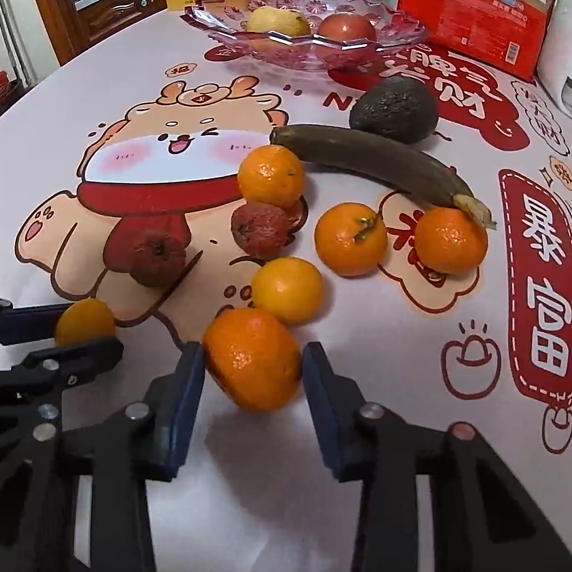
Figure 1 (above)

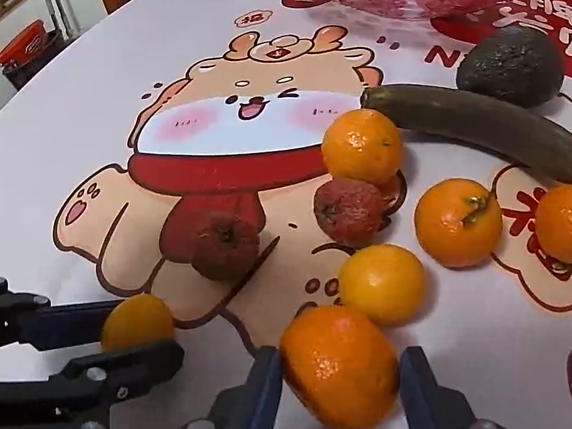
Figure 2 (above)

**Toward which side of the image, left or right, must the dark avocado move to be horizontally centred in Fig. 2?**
left

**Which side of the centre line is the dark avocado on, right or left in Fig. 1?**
right

